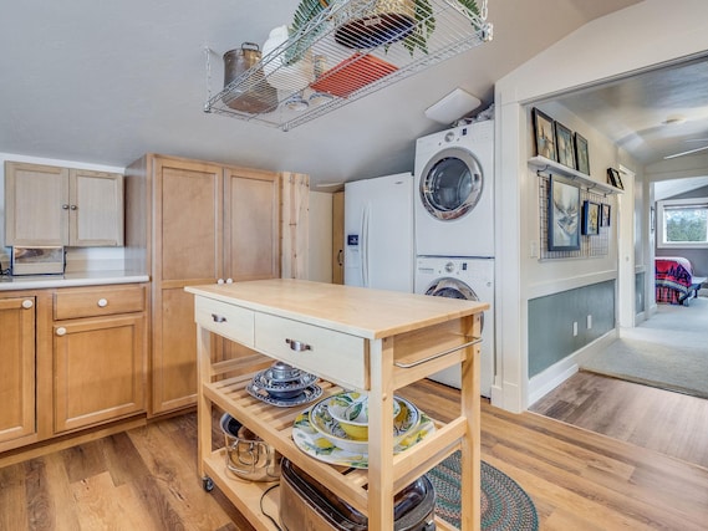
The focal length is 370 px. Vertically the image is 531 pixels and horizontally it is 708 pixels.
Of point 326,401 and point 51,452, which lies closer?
point 326,401

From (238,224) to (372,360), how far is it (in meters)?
1.97

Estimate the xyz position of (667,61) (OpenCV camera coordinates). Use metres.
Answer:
(1.58, -1.03, 1.89)

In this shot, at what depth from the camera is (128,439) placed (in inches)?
83.2

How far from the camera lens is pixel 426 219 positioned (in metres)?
2.94

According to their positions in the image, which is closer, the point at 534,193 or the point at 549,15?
the point at 549,15

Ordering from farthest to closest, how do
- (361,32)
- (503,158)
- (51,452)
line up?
1. (503,158)
2. (51,452)
3. (361,32)

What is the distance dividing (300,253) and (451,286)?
1.21m

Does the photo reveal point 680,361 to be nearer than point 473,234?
No

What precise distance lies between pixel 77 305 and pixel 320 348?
1.73 metres

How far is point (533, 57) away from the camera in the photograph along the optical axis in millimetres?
2375

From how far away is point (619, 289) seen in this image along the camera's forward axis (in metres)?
4.62

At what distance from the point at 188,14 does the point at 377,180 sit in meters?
1.99

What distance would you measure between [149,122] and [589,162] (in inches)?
148

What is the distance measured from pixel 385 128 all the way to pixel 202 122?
1.34 m

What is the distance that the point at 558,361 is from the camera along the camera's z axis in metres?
3.02

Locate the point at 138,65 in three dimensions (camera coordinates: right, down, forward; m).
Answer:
(-1.05, -0.98, 1.79)

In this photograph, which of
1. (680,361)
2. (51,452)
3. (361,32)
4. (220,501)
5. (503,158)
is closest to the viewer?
(361,32)

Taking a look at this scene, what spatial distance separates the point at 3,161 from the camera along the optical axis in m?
2.23

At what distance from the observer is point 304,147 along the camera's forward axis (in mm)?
2924

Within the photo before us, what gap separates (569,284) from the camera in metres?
3.14

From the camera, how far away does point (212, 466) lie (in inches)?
62.5

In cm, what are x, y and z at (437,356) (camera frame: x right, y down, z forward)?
(23, 26, 105)
